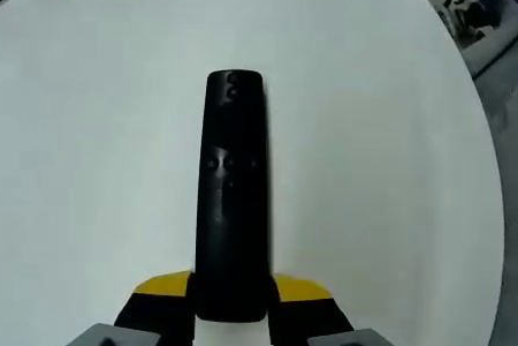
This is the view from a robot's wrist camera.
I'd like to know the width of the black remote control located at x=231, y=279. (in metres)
0.037 m

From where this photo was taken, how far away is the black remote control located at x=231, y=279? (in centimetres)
10.6 cm

